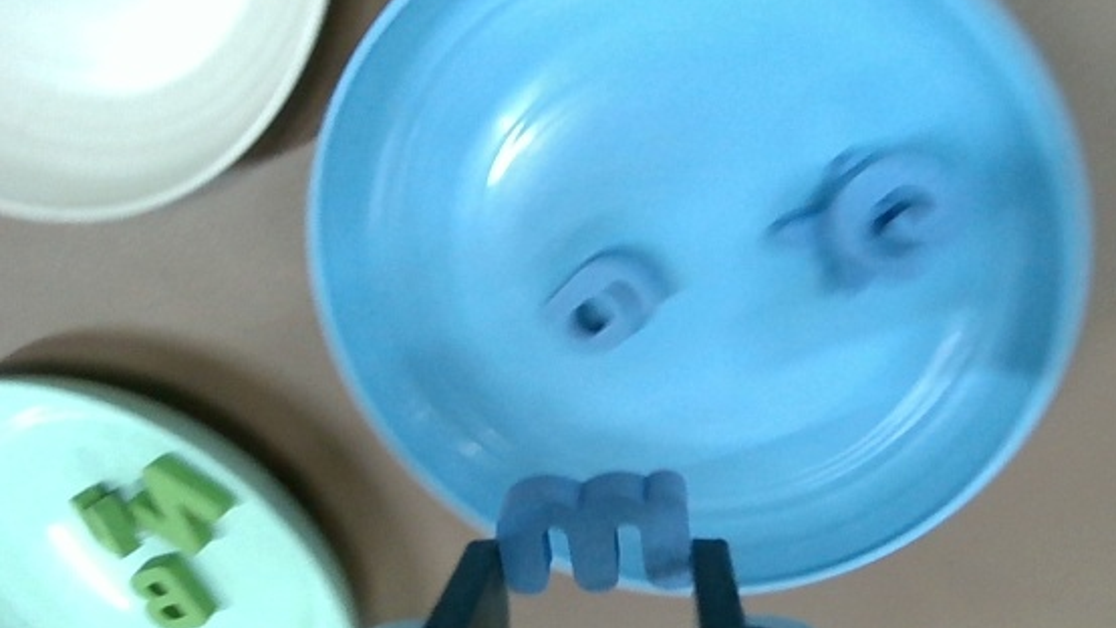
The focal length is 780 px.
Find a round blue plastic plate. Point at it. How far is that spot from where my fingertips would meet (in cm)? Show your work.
Where the fingertips would meet: pixel (597, 576), depth ≈ 16.4 cm
Round blue plastic plate: pixel (637, 67), depth ≈ 19.8 cm
Forward = object depth - fingertip depth = 19.8 - 16.4 = 3.4 cm
Right of the fingertips ≈ 0.8 cm
Down from the fingertips ≈ -11.7 cm
Distance = √(forward² + right² + down²) = √(3.4² + 0.8² + (-11.7)²) = 12.2 cm
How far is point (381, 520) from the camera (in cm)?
28.4
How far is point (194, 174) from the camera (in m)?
0.207
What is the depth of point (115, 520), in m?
0.287
